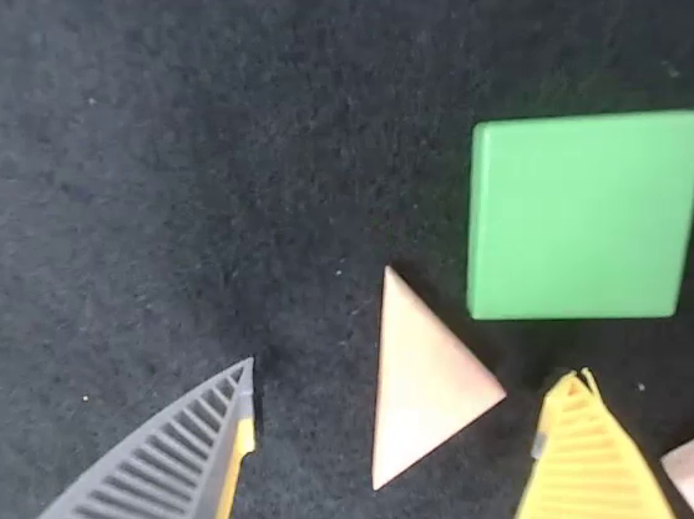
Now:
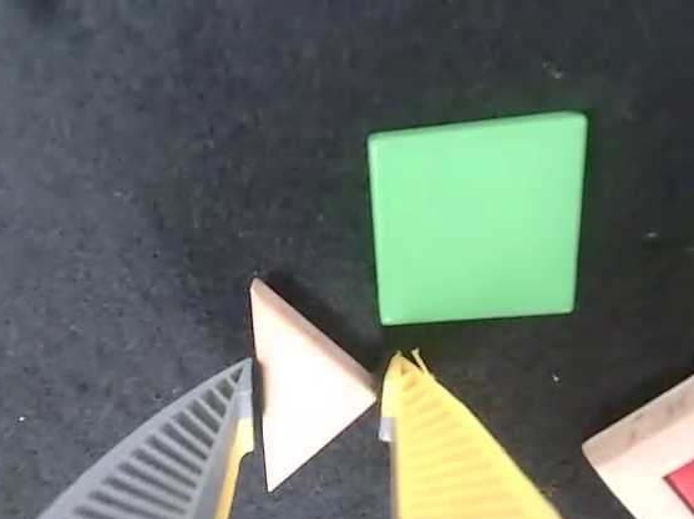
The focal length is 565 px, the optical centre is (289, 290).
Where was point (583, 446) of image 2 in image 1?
[663, 459]
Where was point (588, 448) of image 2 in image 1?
[669, 462]
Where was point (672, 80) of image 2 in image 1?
out of view
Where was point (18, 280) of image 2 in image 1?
[99, 255]
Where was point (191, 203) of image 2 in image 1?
[284, 185]
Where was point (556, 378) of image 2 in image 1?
[642, 387]
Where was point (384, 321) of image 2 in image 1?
[475, 316]
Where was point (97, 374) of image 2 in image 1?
[169, 355]
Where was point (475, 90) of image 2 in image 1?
[589, 84]
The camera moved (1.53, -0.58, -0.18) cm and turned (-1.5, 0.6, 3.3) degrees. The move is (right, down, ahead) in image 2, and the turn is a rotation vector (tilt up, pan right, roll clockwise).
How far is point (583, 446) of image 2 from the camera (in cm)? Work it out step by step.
In image 1: (663, 459)
Lens distortion: small
Without the rotation = (663, 459) rotated by (1.5, -0.6, -3.3) degrees = (661, 421)
Parallax in x = 661 − 583 = 78 px
Pixels from centre = 661 − 289 = 372 px
Depth = (focal length × move right − pixels from centre × move ahead) / parallax = (565 × 1.53 − 372 × (-0.18)) / 78 = (864.45 − (-66.96)) / 78 = 931.41 / 78 = 11.9 cm
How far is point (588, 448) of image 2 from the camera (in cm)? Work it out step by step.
In image 1: (669, 462)
Lens distortion: small
Without the rotation = (669, 462) rotated by (1.5, -0.6, -3.3) degrees = (667, 423)
Parallax in x = 667 − 588 = 79 px
Pixels from centre = 667 − 289 = 378 px
Depth = (focal length × move right − pixels from centre × move ahead) / parallax = (565 × 1.53 − 378 × (-0.18)) / 79 = (864.45 − (-68.04)) / 79 = 932.49 / 79 = 11.8 cm
